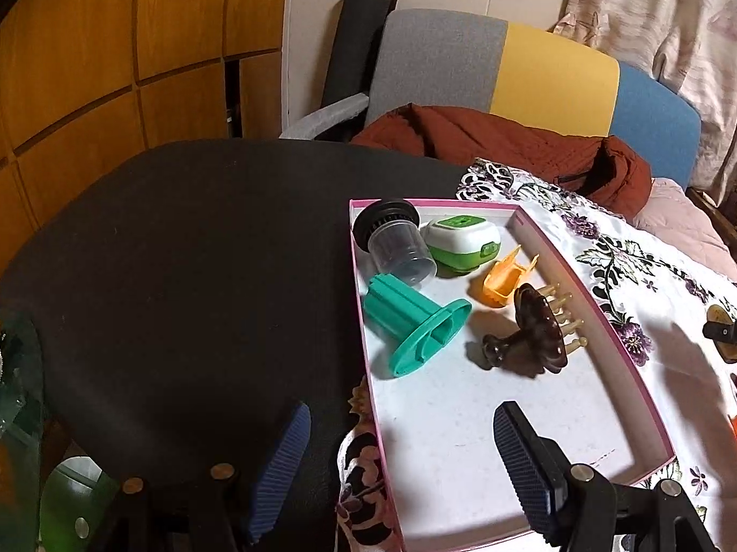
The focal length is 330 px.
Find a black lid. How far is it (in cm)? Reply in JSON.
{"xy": [381, 212], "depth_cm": 25.2}
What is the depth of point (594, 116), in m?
0.72
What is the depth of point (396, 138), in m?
0.73
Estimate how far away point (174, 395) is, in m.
0.18
